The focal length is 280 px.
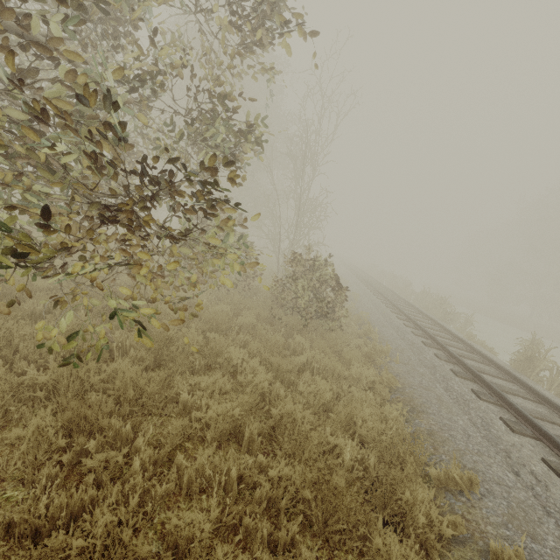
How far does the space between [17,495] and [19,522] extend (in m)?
0.64

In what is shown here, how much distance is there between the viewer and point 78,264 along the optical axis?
272cm

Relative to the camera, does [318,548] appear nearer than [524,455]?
Yes

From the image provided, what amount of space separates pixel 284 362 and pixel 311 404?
3.16 feet

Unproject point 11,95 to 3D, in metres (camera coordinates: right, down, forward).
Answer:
(-2.67, -1.84, 2.79)

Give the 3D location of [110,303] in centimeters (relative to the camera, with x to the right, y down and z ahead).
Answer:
(-141, 19, 232)

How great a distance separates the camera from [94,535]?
6.89 ft

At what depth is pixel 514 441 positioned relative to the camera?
4582 mm

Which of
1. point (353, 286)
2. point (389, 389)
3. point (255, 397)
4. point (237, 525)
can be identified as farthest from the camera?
point (353, 286)

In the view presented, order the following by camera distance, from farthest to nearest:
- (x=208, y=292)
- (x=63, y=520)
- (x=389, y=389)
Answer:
(x=208, y=292) → (x=389, y=389) → (x=63, y=520)

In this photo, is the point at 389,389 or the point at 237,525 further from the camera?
the point at 389,389

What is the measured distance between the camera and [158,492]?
2.69 m

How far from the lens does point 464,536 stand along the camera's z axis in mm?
3021

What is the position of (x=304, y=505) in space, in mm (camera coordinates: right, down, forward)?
(250, 2345, 2914)

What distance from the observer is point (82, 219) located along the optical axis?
2973 mm

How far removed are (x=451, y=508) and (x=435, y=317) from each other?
590 inches

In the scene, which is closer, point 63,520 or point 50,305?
point 63,520

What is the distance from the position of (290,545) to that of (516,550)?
2296 millimetres

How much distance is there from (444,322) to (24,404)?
17.6 metres

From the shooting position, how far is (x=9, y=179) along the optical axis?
3.05 metres

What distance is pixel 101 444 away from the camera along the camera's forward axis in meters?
3.01

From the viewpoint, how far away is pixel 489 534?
3.00 meters
